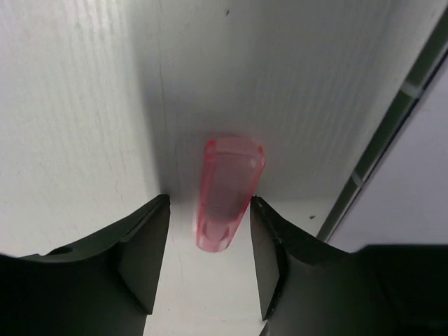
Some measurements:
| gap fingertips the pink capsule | 18 millimeters |
